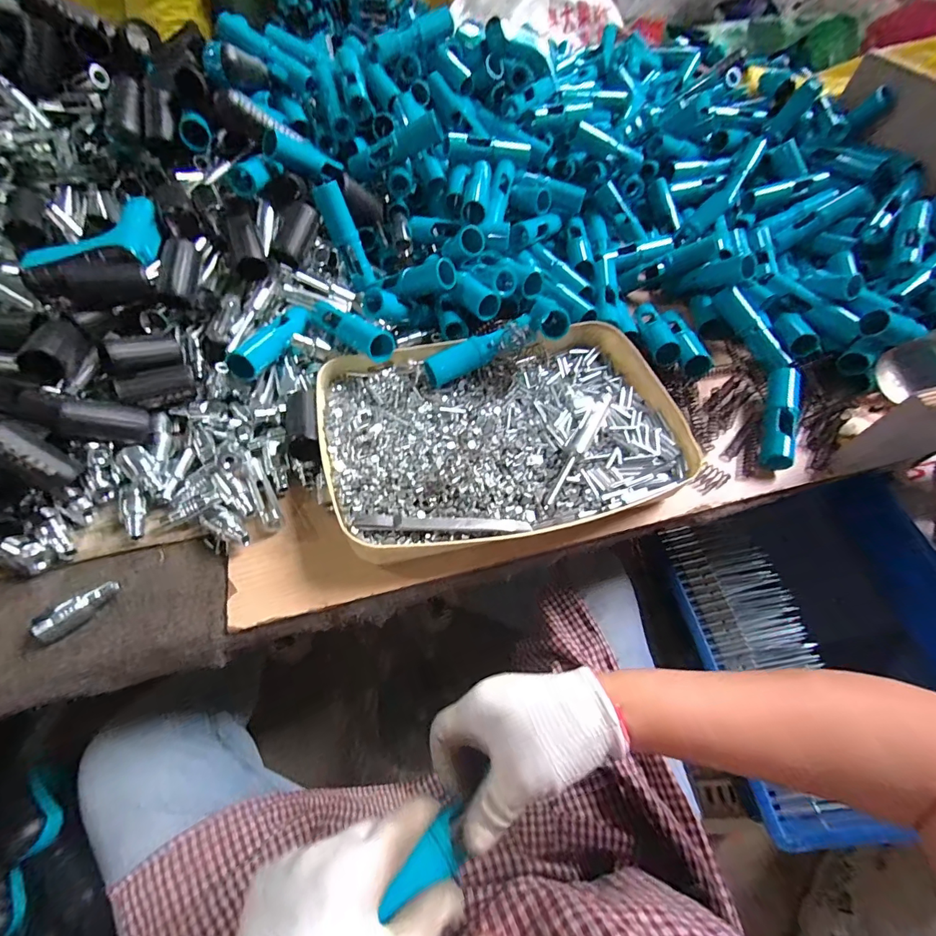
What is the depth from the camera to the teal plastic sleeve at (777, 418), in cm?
46.3
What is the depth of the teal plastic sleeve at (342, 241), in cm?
50.9
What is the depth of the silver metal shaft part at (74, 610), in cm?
33.0
